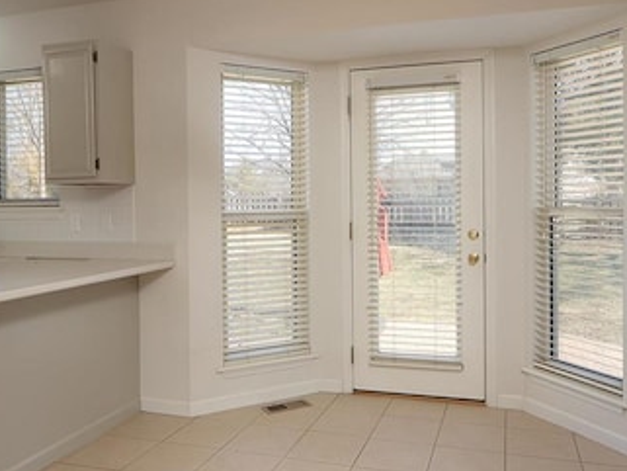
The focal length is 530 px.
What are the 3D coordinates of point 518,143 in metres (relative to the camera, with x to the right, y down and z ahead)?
(1.26, -0.56, 3.10)

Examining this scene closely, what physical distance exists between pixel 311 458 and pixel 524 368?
142 centimetres

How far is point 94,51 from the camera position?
3113 mm

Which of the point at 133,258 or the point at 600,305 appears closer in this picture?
the point at 600,305

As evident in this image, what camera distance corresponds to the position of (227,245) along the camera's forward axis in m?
3.38

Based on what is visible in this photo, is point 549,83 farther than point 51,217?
No

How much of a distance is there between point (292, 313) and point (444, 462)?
4.44ft

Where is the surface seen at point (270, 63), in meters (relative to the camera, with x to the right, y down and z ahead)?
(-0.26, -1.11, 3.37)

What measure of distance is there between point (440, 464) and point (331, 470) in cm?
54

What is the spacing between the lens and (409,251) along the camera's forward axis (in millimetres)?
3392

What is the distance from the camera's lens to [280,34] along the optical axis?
118 inches

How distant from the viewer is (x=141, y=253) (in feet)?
11.1

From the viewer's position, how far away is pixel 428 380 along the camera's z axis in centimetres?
342

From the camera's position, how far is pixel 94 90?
3.11m

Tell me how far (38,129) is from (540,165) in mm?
3300

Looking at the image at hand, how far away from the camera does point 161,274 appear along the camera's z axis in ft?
10.9

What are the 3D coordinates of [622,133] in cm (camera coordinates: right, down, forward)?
(160, -52, 259)

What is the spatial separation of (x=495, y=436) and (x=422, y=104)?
2.01 metres

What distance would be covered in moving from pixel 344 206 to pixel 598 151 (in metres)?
1.55

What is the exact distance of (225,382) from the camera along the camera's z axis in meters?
3.38
